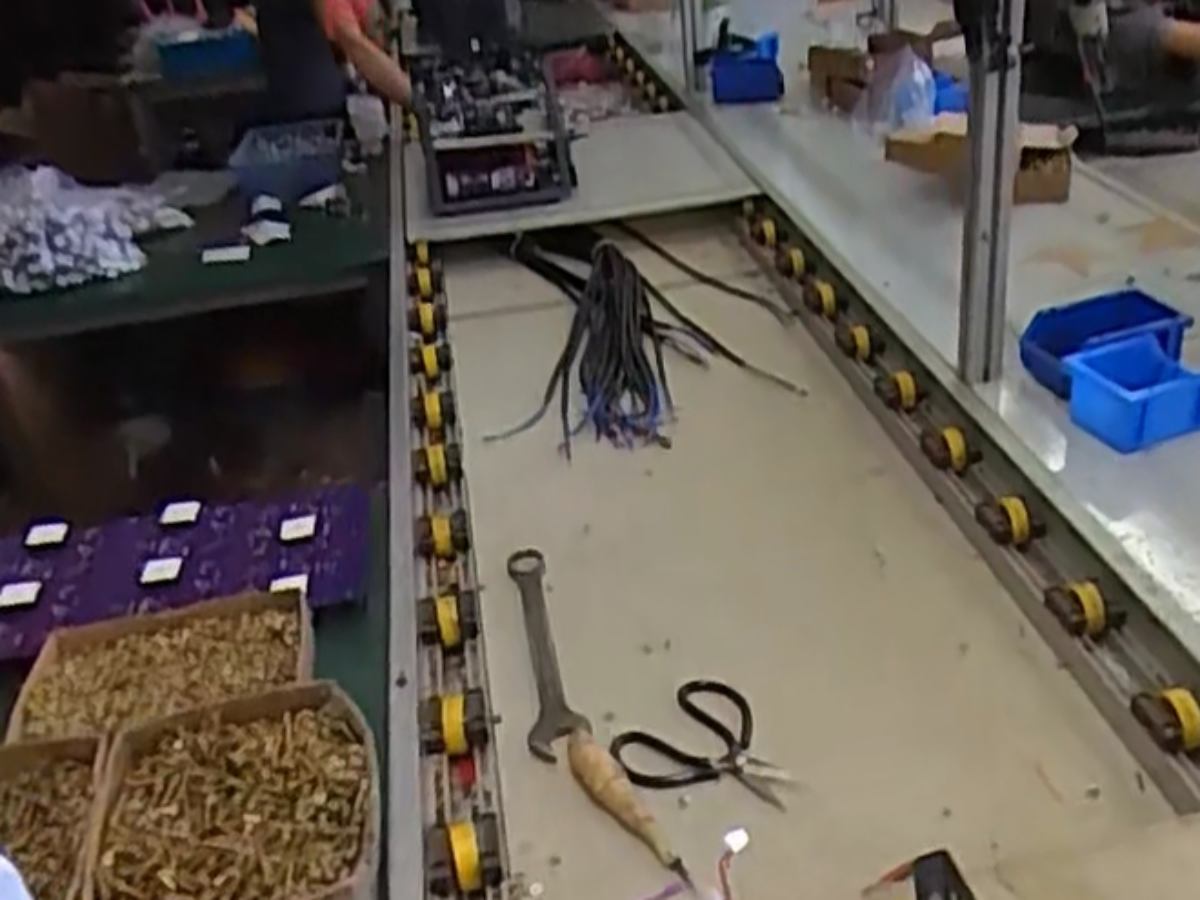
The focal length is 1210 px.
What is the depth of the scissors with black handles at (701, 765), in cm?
101.7
